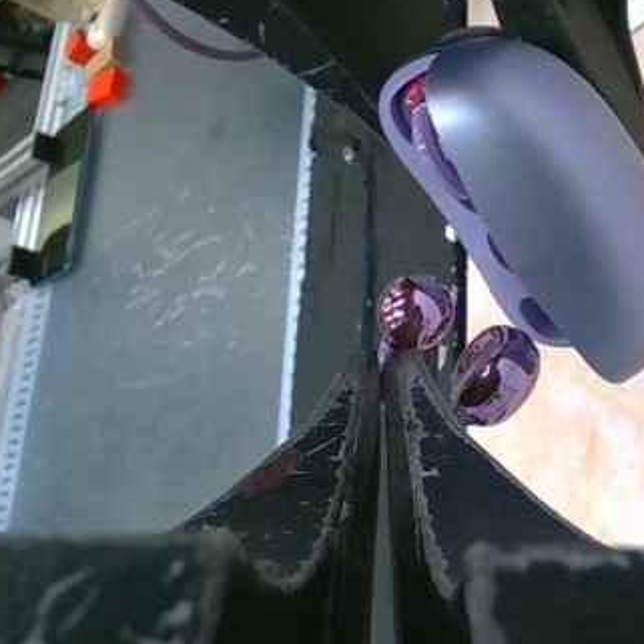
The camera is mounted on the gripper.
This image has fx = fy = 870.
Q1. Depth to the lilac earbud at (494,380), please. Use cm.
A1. approx. 14 cm

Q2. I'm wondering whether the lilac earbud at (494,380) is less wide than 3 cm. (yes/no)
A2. yes

